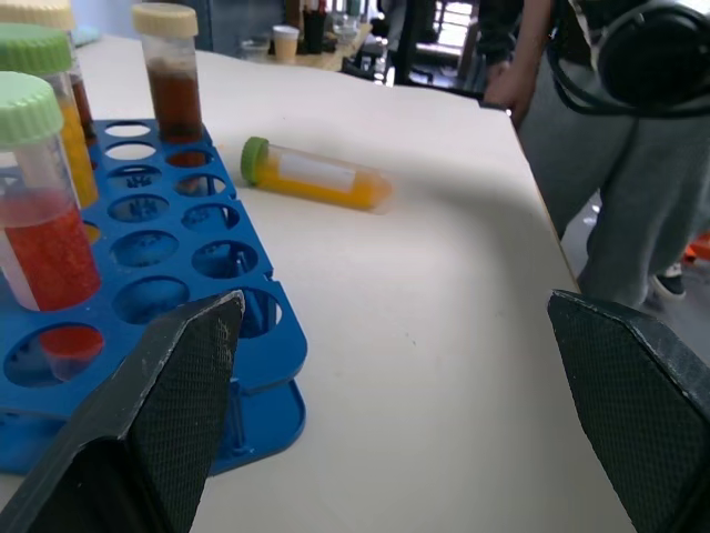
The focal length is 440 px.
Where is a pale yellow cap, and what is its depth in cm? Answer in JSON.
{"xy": [153, 19], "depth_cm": 23.8}
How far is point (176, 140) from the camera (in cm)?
28.1
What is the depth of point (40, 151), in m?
0.13
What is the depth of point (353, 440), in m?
0.18
